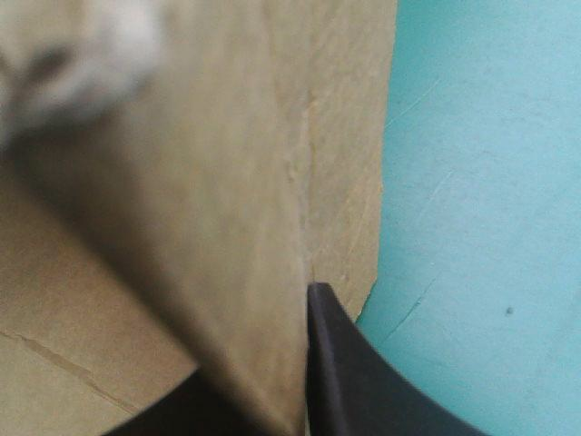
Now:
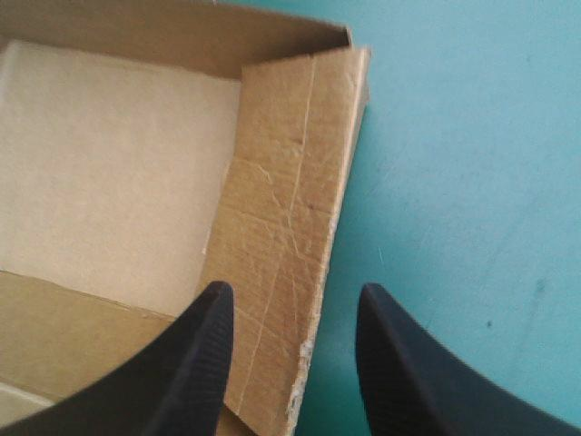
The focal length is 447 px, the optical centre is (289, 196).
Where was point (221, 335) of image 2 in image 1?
on the gripper
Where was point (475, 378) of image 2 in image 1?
on the gripper
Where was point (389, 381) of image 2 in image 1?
on the gripper
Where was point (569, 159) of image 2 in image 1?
out of view
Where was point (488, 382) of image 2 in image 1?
on the gripper
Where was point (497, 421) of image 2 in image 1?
on the gripper
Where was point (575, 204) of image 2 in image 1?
out of view
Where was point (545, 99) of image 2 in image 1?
out of view
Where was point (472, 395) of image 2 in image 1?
on the gripper
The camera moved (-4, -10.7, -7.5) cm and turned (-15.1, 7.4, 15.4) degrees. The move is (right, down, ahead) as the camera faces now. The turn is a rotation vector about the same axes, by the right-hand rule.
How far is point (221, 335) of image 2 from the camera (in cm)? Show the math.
Same point in image 1: it moves with the camera, so can't triangulate
Depth by eye ≈ 10.4 cm
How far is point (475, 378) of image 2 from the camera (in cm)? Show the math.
Same point in image 1: it moves with the camera, so can't triangulate
Depth by eye ≈ 7.7 cm
